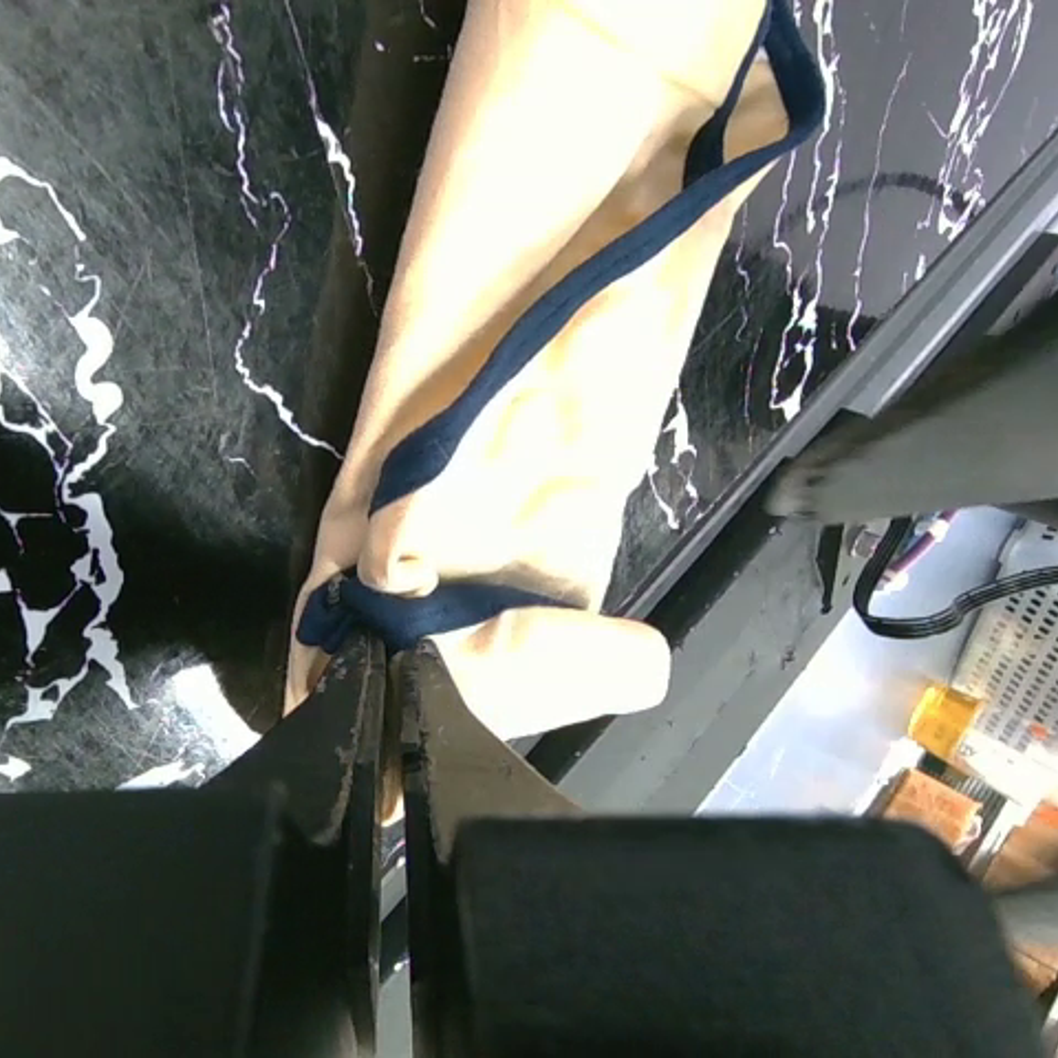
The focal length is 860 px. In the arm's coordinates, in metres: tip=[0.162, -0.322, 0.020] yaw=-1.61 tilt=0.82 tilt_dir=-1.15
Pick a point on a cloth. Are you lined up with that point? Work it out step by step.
Cloth: at (578, 197)
Where the gripper would land if lowered straight down: (354, 619)
Offset right in the picture ~ 0.036 m
Offset up in the picture ~ 0.070 m
Picture right, in the arm's axes = (cos(yaw), sin(yaw)) = (cos(-1.61), sin(-1.61)) = (-0.039, -0.999)
Picture up, in the arm's axes = (-sin(yaw), cos(yaw)) = (0.999, -0.039)
Move = offset right * picture right + offset up * picture up = 0.036 * (-0.039, -0.999) + 0.070 * (0.999, -0.039) = (0.069, -0.039) m
Target = tip + move = (0.162, -0.322) + (0.069, -0.039) = (0.231, -0.361) m
Length of the move = sqrt(0.069**2 + (-0.039)**2) = 0.079 m
Lined up (within 0.02 m)? 0.079 >= 0.02, so no
